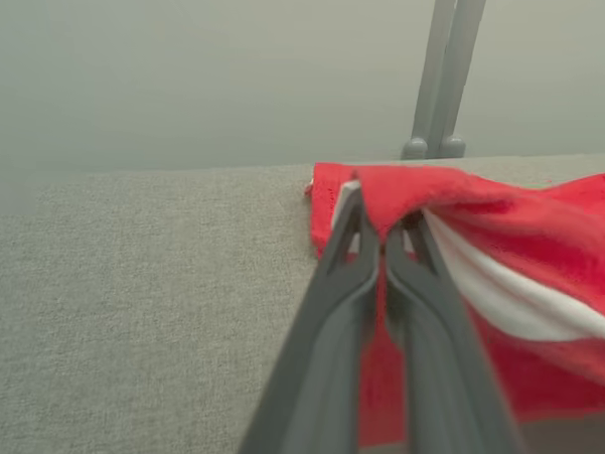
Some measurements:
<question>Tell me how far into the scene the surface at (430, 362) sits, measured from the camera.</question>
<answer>Roughly 67 mm from the viewpoint.</answer>
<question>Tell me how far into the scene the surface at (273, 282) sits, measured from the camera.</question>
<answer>Roughly 295 mm from the viewpoint.</answer>
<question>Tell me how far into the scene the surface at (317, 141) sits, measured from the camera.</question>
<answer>Roughly 721 mm from the viewpoint.</answer>
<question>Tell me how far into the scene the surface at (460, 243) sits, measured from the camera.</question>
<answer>Roughly 110 mm from the viewpoint.</answer>
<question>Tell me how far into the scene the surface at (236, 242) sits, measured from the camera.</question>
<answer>Roughly 325 mm from the viewpoint.</answer>
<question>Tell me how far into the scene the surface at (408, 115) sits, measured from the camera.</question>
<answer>Roughly 721 mm from the viewpoint.</answer>
